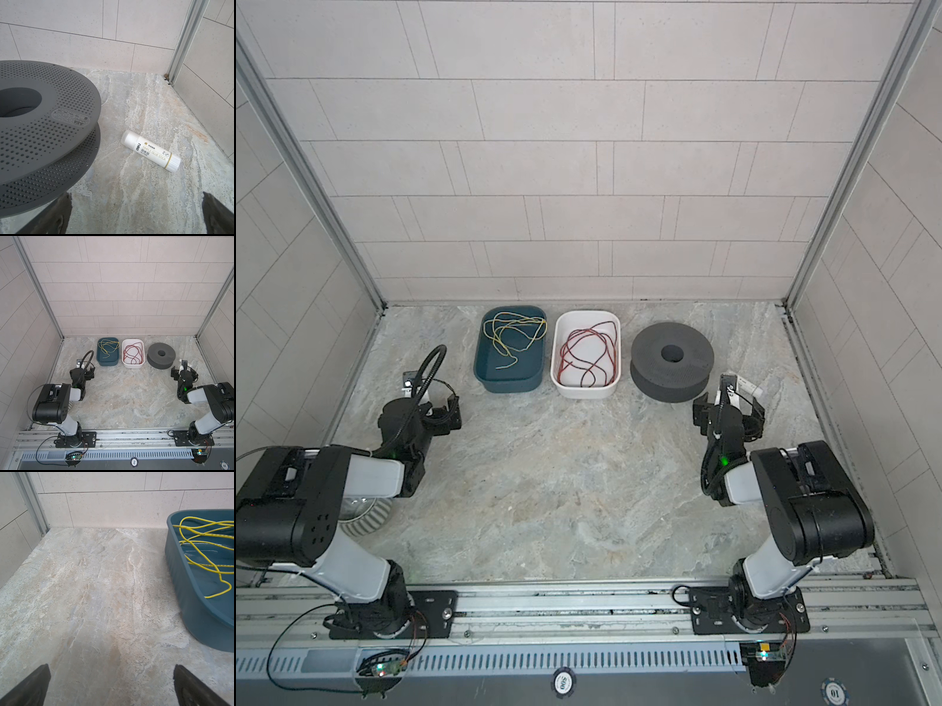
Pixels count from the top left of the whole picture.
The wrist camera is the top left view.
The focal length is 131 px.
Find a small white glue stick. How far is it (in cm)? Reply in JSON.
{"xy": [150, 150], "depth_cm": 20.3}
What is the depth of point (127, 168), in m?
0.199
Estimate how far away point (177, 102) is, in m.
0.357
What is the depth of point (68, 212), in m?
0.091
